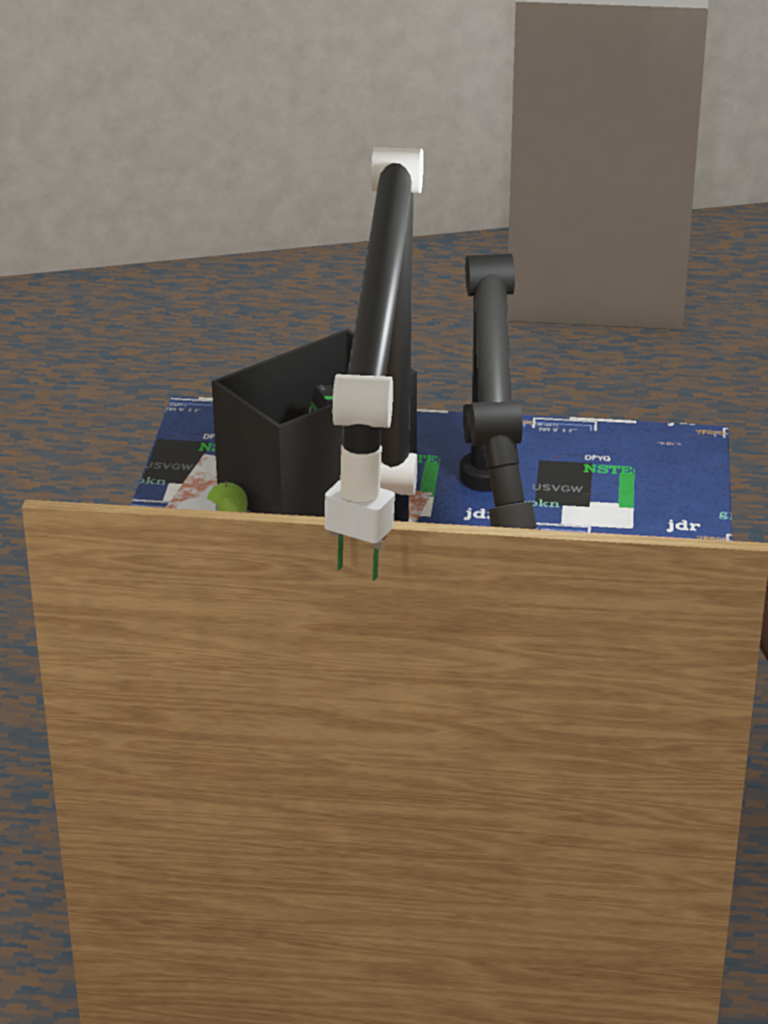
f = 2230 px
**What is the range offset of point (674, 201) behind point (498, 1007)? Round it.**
8 feet

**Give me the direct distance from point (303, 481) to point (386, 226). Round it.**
2 feet

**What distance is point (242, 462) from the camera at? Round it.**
13 feet

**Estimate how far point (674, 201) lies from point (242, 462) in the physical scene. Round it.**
8 feet

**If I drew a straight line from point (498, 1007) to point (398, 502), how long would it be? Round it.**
3 feet

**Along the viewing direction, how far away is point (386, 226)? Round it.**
11 feet

